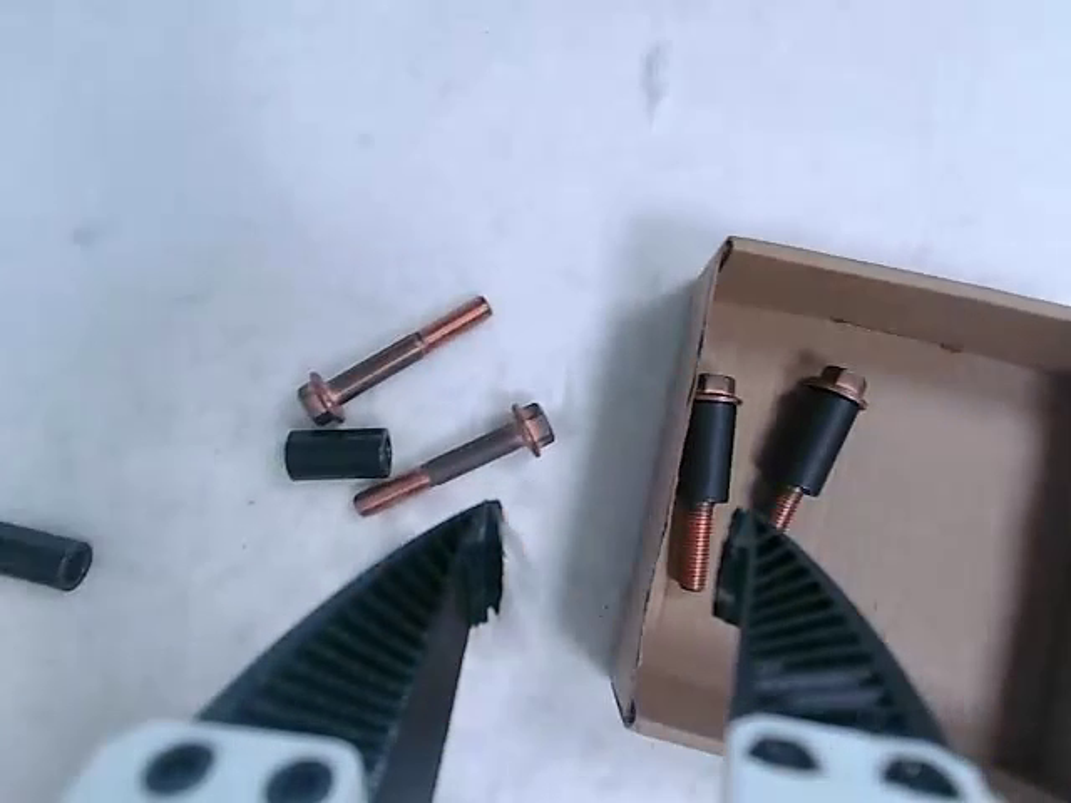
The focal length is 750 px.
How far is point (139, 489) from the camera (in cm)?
26.7
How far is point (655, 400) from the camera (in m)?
0.27
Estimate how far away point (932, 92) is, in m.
0.27
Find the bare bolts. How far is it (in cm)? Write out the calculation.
Pixel: (399, 358)
Endpoints: (306, 412), (448, 312)
Apparent size = sqrt((448 - 306)**2 + (412 - 312)**2) = 174 px
Real size ~ 5.8 cm
Depth = focal length * real size / apparent size = 750 * 5.8 / 174 = 25.0 cm
